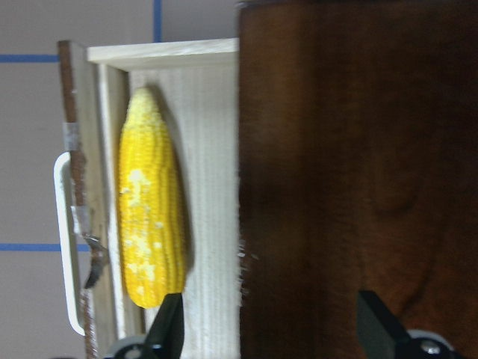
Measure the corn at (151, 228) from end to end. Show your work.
Physical span ~ 18.0 cm
Opposite edges: (147, 89), (154, 305)
Span in the image = sqrt((154 - 147)**2 + (305 - 89)**2) = 216 px
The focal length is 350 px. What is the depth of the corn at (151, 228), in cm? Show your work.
Distance = focal length * physical span / span in the image = 350 * 18.0 / 216 = 29.2 cm
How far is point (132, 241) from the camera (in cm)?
27.4
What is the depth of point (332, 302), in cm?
24.1
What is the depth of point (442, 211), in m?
0.233
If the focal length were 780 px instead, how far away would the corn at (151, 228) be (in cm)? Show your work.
Distance = focal length * physical span / span in the image = 780 * 18.0 / 216 = 65.0 cm
